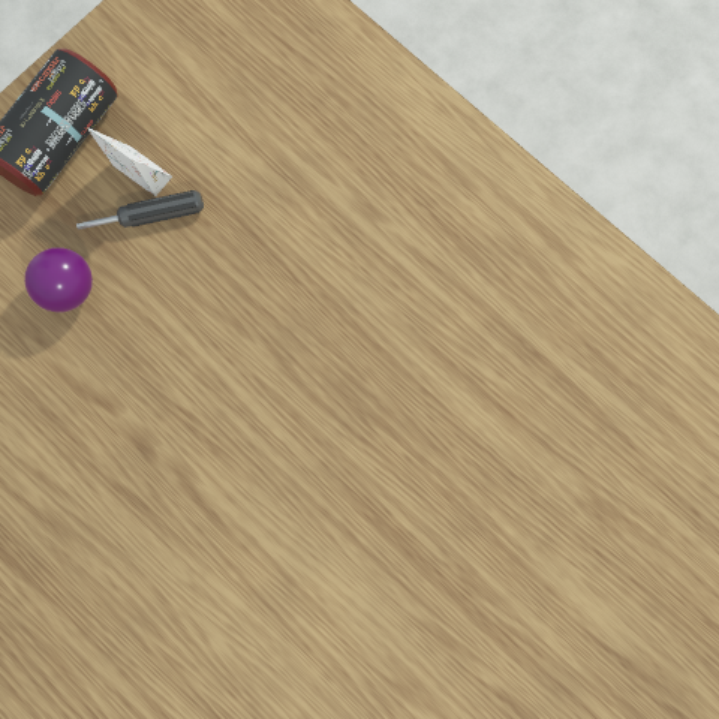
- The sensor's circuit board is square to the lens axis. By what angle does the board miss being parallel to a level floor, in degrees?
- 15 degrees.
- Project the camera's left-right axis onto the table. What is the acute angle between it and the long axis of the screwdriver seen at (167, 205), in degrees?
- 12 degrees.
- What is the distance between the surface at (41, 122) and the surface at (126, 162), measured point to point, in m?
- 0.084 m.
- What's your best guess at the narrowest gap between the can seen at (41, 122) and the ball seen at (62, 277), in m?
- 0.057 m.
